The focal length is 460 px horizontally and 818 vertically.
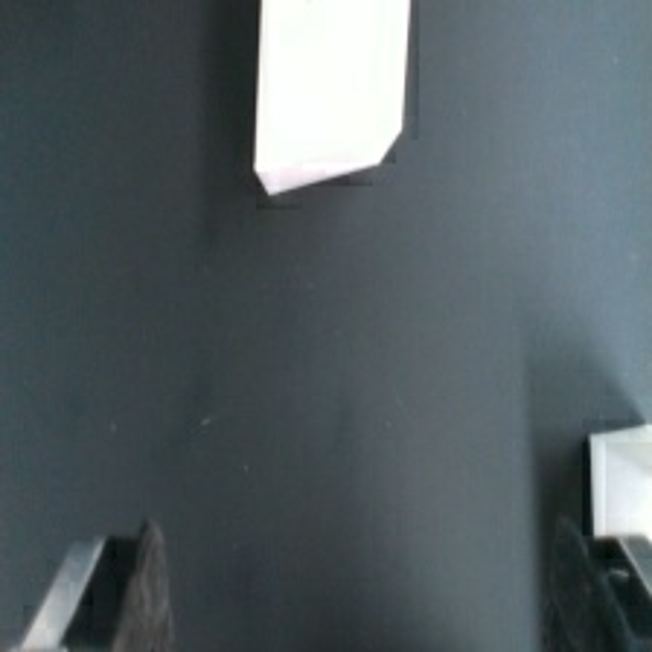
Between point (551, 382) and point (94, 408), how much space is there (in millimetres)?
146

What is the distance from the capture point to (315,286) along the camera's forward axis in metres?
0.146

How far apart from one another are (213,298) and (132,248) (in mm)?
26

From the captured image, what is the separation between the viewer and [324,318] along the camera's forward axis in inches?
5.76

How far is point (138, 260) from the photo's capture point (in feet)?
0.470

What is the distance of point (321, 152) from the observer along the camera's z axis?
0.357 ft

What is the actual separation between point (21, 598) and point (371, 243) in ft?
0.414

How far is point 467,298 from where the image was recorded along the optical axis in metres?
0.148

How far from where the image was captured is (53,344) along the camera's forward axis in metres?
0.143

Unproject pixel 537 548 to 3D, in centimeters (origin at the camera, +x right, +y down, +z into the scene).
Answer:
(6.8, 4.2, 15.1)

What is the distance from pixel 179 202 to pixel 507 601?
12.8 cm

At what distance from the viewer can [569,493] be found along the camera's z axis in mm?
151

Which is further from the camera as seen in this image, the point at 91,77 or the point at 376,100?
the point at 91,77

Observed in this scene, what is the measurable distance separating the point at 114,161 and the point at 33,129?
2.5 centimetres

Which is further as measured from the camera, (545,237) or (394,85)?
(545,237)

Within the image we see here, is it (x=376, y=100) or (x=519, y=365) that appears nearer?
(x=376, y=100)

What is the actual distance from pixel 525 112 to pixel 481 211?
0.022 m

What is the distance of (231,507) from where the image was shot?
0.146 meters

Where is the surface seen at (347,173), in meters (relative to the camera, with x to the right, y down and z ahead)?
(0.005, -0.026, 0.145)

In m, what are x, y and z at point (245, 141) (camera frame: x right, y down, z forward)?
(-0.026, -0.032, 0.144)

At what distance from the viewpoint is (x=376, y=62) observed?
0.108m
